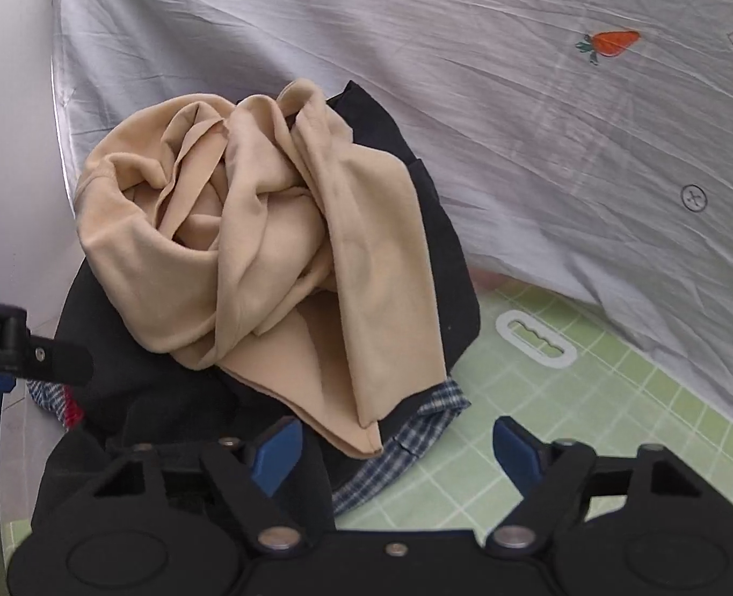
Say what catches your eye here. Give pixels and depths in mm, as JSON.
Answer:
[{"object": "crumpled beige garment", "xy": [263, 241], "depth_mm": 176}, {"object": "blue checked shirt", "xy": [419, 424], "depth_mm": 292}, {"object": "green grid mat", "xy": [632, 435], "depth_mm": 288}, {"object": "black garment", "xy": [445, 251], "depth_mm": 328}]

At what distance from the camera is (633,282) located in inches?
14.40

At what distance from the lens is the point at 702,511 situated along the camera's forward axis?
0.044 metres

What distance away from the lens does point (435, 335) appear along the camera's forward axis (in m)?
0.269

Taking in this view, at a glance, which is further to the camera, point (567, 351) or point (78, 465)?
point (567, 351)

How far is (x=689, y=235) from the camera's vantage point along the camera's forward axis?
30.1 centimetres

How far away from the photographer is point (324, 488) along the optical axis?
0.681ft

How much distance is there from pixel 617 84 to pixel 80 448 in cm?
52.7

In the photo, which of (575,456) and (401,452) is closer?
(575,456)

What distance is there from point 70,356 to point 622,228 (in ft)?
1.603

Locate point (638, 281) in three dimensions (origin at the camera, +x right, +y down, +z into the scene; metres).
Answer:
(0.294, -0.023, 0.362)

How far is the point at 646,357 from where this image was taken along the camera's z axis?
0.364 metres

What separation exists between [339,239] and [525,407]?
9.42 inches

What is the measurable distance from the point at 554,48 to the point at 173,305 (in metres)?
0.416

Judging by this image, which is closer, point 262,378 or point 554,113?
point 262,378

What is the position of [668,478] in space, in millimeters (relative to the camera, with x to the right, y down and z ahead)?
(67, 40, 64)

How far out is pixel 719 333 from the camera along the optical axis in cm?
29.8

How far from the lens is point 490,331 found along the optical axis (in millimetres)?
410
